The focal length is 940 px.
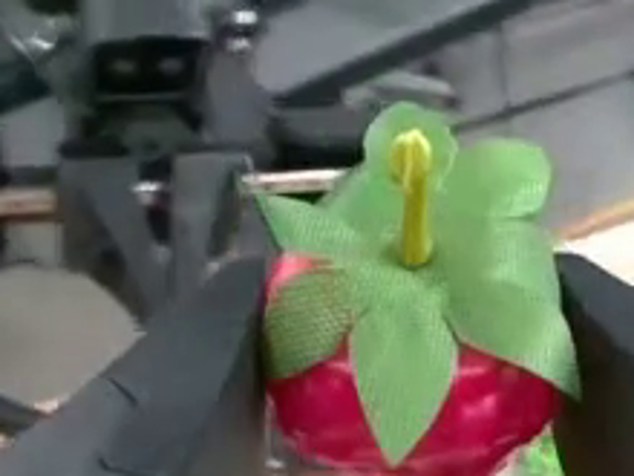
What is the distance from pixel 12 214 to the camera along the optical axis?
35.9cm

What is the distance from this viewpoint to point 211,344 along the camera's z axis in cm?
8.3

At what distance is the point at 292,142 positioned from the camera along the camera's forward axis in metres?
0.375

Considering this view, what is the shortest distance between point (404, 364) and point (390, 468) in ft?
0.036

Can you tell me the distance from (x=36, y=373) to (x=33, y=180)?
249.8cm

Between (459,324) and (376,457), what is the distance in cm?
1.5

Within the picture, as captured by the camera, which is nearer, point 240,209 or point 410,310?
point 410,310

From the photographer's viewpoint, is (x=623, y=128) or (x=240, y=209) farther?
(x=623, y=128)

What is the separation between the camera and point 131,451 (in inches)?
2.56

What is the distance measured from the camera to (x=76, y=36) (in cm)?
35.0

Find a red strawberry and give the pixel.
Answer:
(404, 324)

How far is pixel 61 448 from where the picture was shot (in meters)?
0.065

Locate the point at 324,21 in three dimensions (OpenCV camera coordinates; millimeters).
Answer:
(11, -321, 1360)

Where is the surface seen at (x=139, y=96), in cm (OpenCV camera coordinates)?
(-6.9, -5.6, 36.3)

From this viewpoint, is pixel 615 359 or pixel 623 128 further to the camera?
pixel 623 128

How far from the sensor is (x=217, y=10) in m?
0.368

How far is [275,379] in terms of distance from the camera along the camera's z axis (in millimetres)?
97
